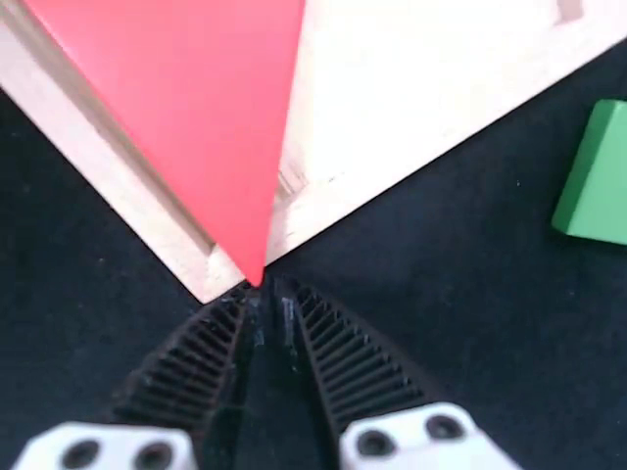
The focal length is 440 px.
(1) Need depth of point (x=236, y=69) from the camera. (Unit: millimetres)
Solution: 102mm from the camera.
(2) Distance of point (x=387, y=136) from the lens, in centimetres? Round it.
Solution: That's 12cm.
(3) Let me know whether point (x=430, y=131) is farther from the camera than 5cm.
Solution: Yes.
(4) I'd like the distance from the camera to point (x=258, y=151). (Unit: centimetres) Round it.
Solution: Somewhere near 11cm.
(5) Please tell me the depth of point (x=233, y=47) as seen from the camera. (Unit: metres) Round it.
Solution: Roughly 0.10m from the viewpoint.
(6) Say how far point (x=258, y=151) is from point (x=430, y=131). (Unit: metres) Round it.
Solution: Best guess: 0.04m.
